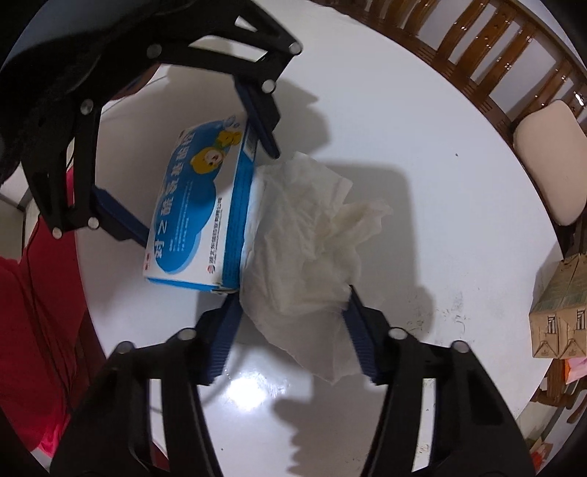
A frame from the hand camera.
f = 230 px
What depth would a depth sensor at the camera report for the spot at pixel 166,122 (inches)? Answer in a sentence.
Along the camera's viewing axis, the spot at pixel 166,122 is 6.7 inches out.

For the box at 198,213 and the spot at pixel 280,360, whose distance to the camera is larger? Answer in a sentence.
Comparing how far the box at 198,213 and the spot at pixel 280,360 are from the camera, the farther is the spot at pixel 280,360.

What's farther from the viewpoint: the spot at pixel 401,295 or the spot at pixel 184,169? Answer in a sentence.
Between the spot at pixel 184,169 and the spot at pixel 401,295, the one that lies farther from the camera is the spot at pixel 401,295.

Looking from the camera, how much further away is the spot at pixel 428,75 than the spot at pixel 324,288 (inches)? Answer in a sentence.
Measured from the camera, the spot at pixel 428,75 sits behind the spot at pixel 324,288 by 3.7 inches.

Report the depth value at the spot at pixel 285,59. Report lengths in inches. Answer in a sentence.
Relative to the camera, the spot at pixel 285,59 sits at a depth of 3.8 inches.

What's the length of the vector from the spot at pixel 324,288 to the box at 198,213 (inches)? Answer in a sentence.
From the spot at pixel 324,288 to the box at 198,213 it is 2.7 inches.

